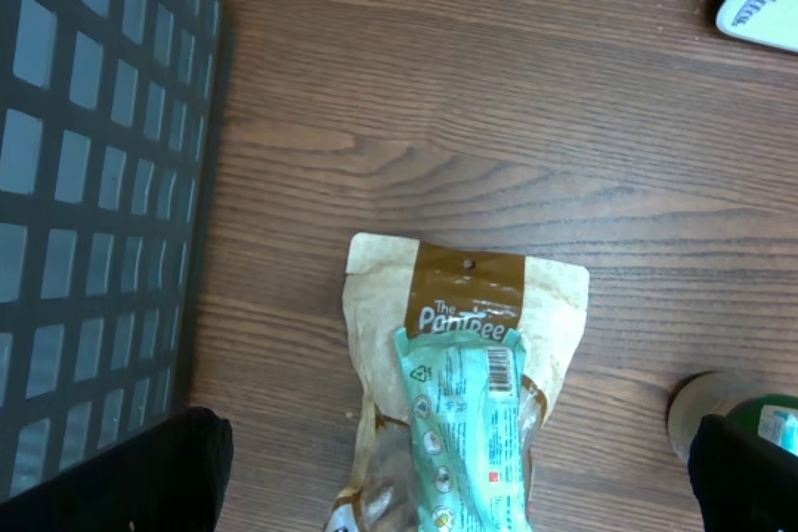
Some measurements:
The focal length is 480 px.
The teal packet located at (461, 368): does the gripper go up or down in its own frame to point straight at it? Down.
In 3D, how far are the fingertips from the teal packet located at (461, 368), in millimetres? About 171 millimetres.
